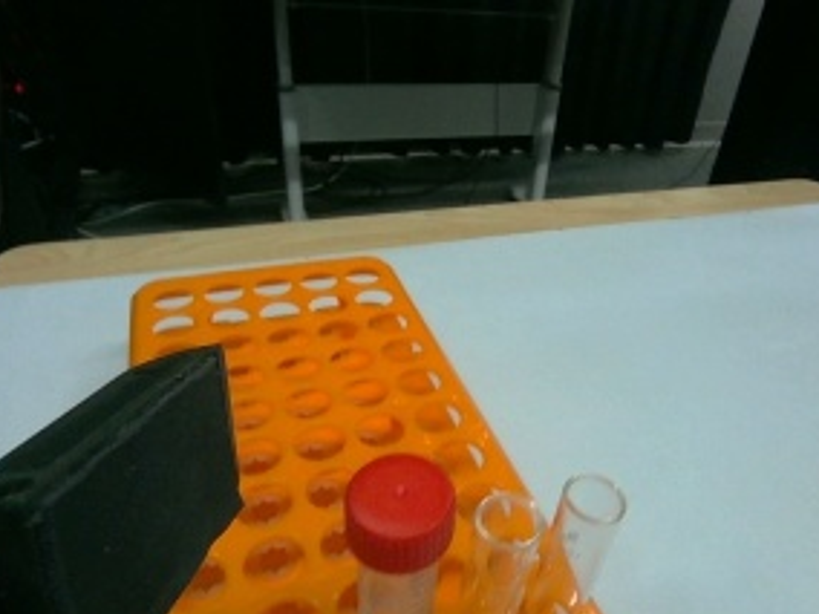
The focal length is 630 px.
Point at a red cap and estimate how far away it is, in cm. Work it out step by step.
Location: (399, 491)
Opposite edges: (400, 456), (400, 572)
Size in the image = 572 − 456 = 116 px
Real size ≈ 2.1 cm
Depth = focal length × real size / size in the image = 630 × 2.1 / 116 = 11.4 cm
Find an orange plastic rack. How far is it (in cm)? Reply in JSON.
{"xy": [347, 390], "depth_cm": 25.5}
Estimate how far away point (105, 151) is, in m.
1.750
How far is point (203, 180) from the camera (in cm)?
161.1
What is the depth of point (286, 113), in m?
1.595
